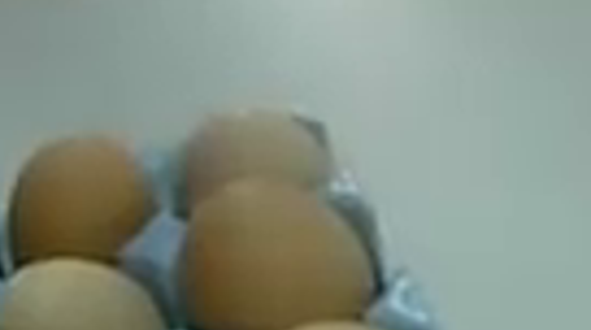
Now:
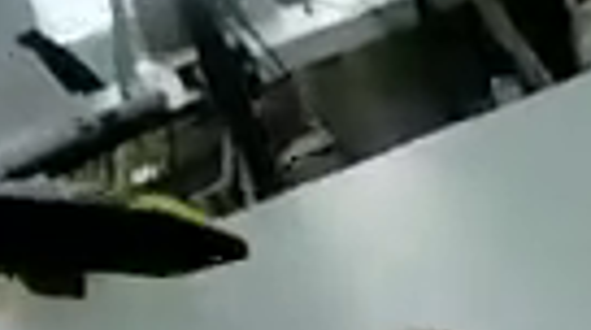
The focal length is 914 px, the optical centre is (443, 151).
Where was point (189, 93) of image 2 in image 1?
out of view
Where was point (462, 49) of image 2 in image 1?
out of view
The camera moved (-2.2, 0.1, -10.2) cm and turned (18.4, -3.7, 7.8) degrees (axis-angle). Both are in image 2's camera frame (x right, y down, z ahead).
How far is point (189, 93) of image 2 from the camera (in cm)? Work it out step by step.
In image 1: out of view, so can't triangulate
Estimated depth ≈ 90.3 cm
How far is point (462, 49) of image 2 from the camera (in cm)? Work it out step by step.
In image 1: out of view, so can't triangulate
Estimated depth ≈ 223.7 cm
